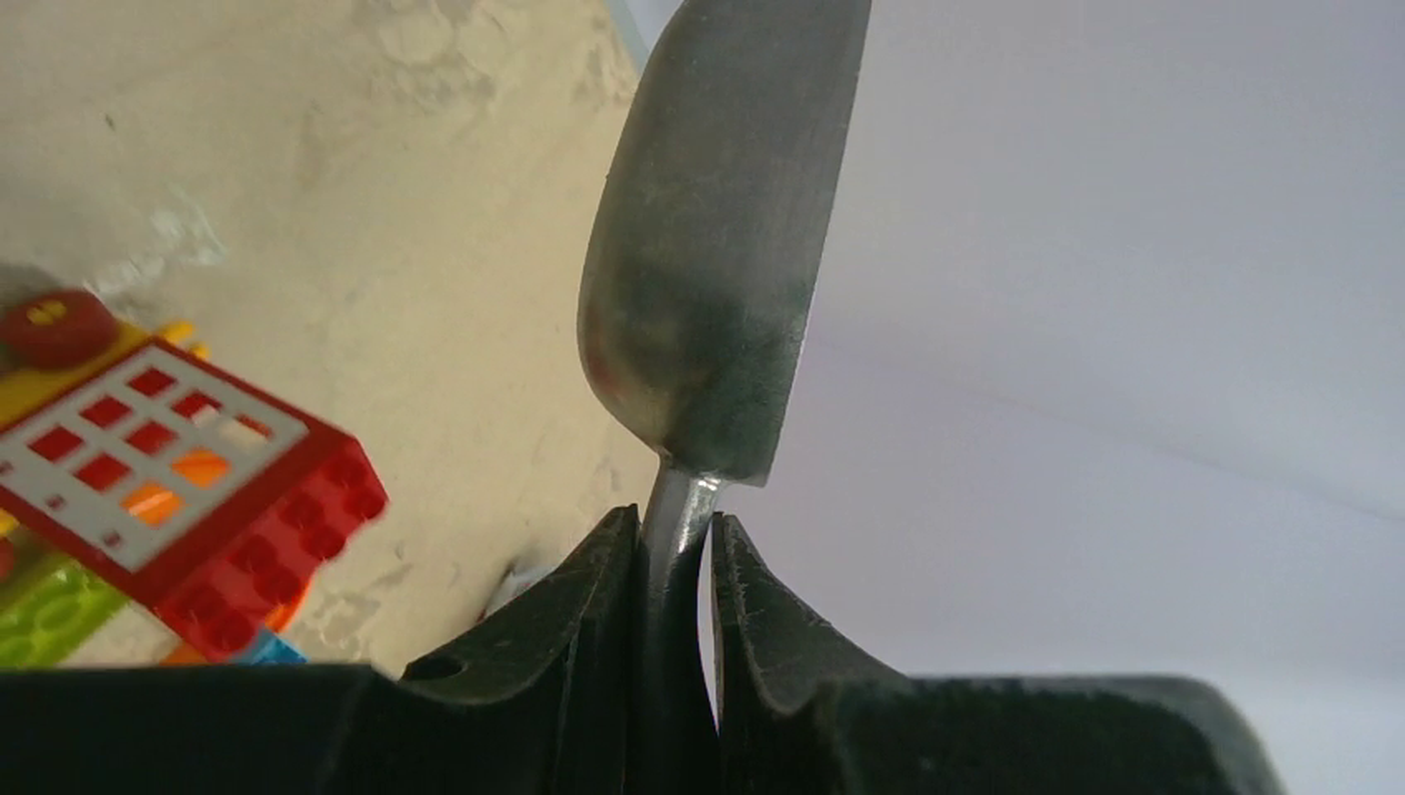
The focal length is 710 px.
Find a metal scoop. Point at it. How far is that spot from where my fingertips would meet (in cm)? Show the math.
Where the fingertips would meet: pixel (674, 520), depth ~ 14.8 cm
Metal scoop: pixel (724, 173), depth ~ 10.7 cm
Ahead = object depth - fingertip depth = 10.7 - 14.8 = -4.1 cm
Right of the fingertips ~ 1.0 cm
Down from the fingertips ~ -5.9 cm
Straight-line distance = sqrt(ahead**2 + right**2 + down**2) = sqrt((-4.1)**2 + 1.0**2 + (-5.9)**2) = 7.3 cm
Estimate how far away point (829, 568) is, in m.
0.924
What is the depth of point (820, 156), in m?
0.106
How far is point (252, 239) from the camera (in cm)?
28.7
